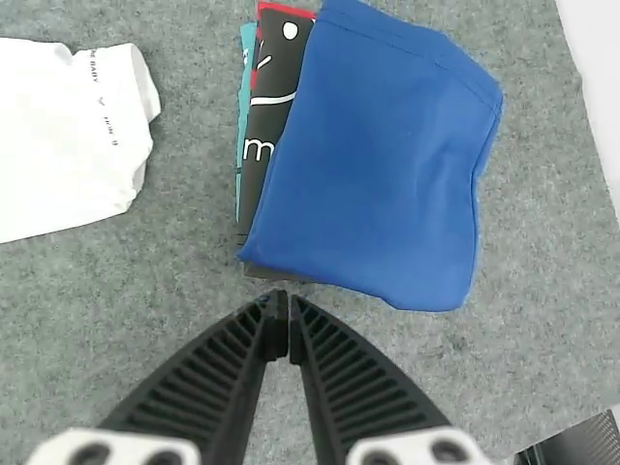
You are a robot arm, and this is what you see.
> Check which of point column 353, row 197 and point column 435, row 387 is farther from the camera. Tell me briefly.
That would be point column 435, row 387.
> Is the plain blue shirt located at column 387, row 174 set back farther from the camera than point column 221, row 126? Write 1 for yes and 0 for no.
0
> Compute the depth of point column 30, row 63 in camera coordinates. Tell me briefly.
Point column 30, row 63 sits about 0.283 metres away.
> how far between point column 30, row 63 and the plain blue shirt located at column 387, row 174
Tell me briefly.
I'd say 0.242 metres.
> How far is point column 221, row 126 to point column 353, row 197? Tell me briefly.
About 0.120 metres, straight-line.
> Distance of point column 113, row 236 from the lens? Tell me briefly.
0.291 metres.
